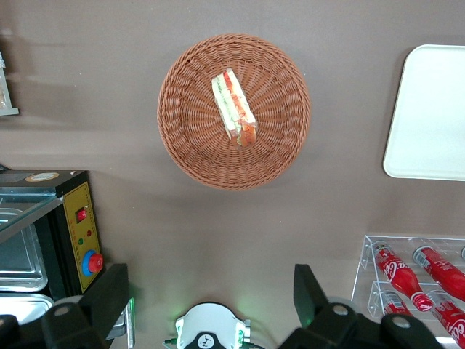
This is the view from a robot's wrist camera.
<question>Can the hand, opened 10 centimeters, get around the round reddish-brown basket?</question>
<answer>No.</answer>
<question>How far is the cream tray from me, looking through this camera? Use centimeters. Roughly is fine. Tell me briefly.</question>
<answer>Roughly 57 centimeters from the viewpoint.</answer>
<question>Who's farther from the camera here, the sandwich or the red button? Answer in a sentence.</question>
<answer>The red button is further.</answer>
<question>What's the depth of the round reddish-brown basket in this frame? Use centimeters. Roughly is fine. Answer in a sentence.</question>
<answer>The depth is 60 centimeters.</answer>
